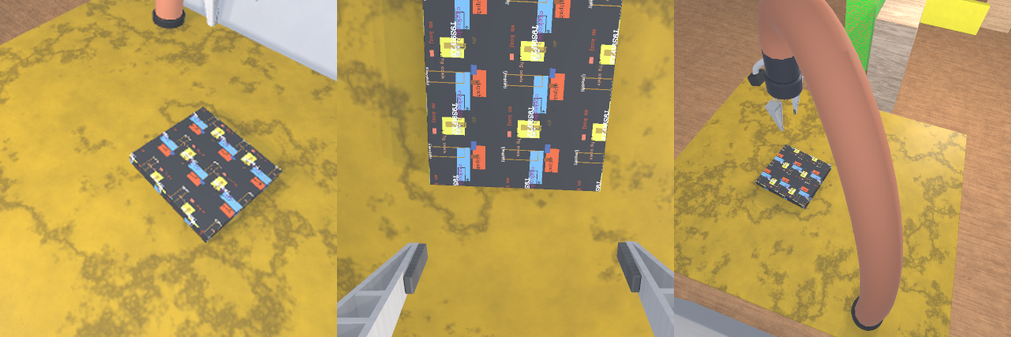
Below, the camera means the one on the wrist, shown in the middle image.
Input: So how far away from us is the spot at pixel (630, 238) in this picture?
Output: Relative to the camera, the spot at pixel (630, 238) sits at a depth of 44.4 centimetres.
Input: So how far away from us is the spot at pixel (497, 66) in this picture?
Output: Relative to the camera, the spot at pixel (497, 66) sits at a depth of 35.6 centimetres.
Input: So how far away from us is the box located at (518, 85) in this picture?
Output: Relative to the camera, the box located at (518, 85) sits at a depth of 36.1 centimetres.
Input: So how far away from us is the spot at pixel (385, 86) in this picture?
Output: Relative to the camera, the spot at pixel (385, 86) sits at a depth of 39.6 centimetres.
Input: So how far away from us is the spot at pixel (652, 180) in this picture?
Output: Relative to the camera, the spot at pixel (652, 180) sits at a depth of 41.7 centimetres.
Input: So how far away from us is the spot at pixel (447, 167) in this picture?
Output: Relative to the camera, the spot at pixel (447, 167) sits at a depth of 39.4 centimetres.
